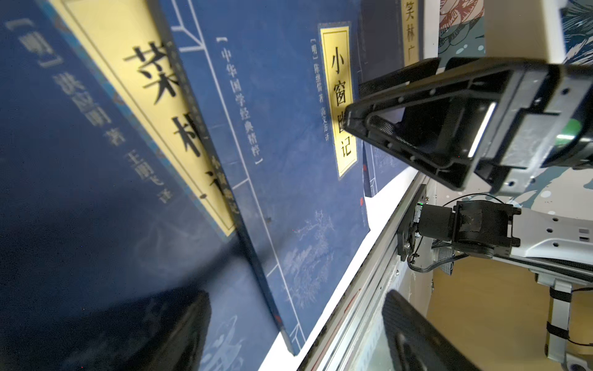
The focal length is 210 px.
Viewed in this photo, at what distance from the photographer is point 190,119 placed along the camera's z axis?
3.23 inches

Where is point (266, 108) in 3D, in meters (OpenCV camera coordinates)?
(-0.014, -0.032, 0.100)

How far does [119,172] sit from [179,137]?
0.02 metres

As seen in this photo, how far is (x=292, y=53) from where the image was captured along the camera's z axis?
0.357ft

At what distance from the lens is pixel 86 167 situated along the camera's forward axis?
0.205ft

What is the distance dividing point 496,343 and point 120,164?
3.841ft

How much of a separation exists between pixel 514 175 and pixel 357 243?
0.390 feet

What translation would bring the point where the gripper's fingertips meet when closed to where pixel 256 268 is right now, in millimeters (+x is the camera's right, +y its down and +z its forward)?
(-20, -7, 17)

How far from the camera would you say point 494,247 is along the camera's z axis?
13.02 inches

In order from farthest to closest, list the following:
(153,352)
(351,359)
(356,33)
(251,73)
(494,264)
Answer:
1. (494,264)
2. (351,359)
3. (356,33)
4. (251,73)
5. (153,352)

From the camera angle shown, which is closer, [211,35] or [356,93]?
[211,35]

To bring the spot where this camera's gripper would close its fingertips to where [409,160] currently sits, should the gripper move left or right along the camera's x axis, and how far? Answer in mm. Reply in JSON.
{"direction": "right", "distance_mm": 73}

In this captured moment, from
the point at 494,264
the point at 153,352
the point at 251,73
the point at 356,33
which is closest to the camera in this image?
the point at 153,352

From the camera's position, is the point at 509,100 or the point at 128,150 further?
the point at 509,100

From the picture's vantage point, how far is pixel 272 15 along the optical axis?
0.319 ft

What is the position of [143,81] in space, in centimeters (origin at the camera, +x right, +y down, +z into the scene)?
(-5.1, -3.1, 7.0)

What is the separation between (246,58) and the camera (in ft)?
0.29

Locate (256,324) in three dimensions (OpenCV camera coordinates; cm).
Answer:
(-2.2, 7.7, 11.9)

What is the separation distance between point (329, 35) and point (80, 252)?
0.15 m

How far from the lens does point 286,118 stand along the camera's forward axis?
111mm

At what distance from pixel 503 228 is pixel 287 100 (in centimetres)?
41.0

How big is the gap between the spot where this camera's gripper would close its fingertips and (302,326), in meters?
0.06

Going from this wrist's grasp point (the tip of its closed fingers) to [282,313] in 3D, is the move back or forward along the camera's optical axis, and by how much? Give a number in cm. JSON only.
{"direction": "forward", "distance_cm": 3.0}

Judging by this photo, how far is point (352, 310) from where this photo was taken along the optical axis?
0.25m

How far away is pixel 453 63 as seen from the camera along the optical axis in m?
0.14

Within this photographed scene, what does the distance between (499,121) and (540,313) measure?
0.96 meters

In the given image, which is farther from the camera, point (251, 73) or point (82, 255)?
point (251, 73)
